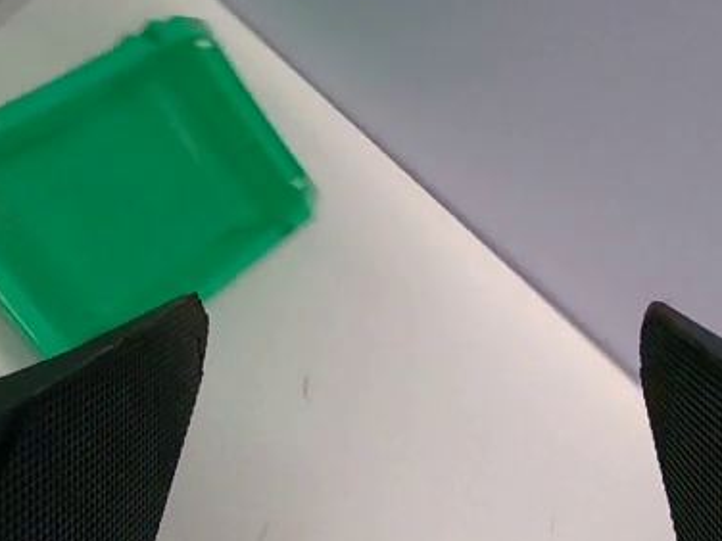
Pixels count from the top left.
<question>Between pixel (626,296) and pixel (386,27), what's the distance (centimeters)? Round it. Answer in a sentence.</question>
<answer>As the crow flies, pixel (626,296) to pixel (386,27) is 28 cm.</answer>
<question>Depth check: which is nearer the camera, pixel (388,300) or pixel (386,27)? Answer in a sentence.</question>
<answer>Of pixel (386,27) and pixel (388,300), the one nearer the lens is pixel (386,27).</answer>
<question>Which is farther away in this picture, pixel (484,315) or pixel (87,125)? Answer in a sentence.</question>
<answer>Between pixel (484,315) and pixel (87,125), the object deeper in the scene is pixel (484,315).</answer>
